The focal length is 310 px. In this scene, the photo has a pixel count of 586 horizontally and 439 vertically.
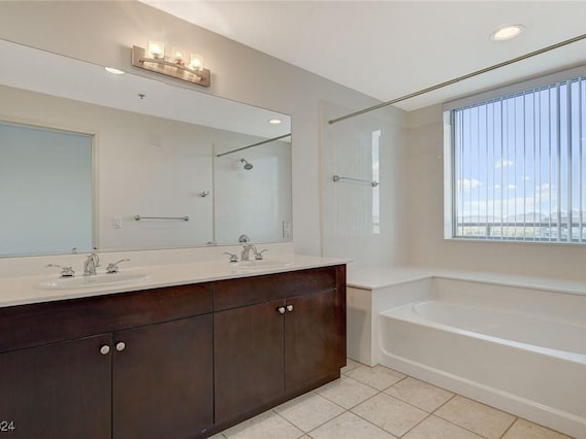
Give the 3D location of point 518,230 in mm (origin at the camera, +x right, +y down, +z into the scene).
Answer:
(2111, 101, 2998)

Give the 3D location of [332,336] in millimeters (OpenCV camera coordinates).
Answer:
(265, 790, 2129)

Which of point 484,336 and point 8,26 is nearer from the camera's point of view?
point 8,26

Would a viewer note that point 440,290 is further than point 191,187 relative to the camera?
Yes

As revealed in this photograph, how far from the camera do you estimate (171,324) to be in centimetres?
141

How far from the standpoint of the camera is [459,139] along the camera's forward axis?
343cm

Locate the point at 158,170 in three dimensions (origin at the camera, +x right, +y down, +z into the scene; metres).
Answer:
(-0.83, -0.30, 1.92)

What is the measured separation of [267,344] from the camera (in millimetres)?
1777

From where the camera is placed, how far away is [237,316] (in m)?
1.65

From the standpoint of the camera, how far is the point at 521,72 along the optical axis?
280 centimetres

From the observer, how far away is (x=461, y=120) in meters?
3.42

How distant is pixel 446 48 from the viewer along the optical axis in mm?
2407

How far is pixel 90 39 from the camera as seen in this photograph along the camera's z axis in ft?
5.43

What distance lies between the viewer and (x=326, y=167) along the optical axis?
286 cm

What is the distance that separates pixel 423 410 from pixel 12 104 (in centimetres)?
274

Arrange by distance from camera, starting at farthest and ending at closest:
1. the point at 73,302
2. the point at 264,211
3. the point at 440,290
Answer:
the point at 440,290 → the point at 264,211 → the point at 73,302

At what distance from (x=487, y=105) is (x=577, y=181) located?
1075 mm

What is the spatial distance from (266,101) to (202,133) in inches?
24.0

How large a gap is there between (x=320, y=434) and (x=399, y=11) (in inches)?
97.9

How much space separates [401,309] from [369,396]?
820 millimetres

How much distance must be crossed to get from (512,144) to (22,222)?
3766mm

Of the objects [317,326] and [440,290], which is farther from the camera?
[440,290]

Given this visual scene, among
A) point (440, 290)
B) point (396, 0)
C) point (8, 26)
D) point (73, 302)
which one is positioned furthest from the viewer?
point (440, 290)
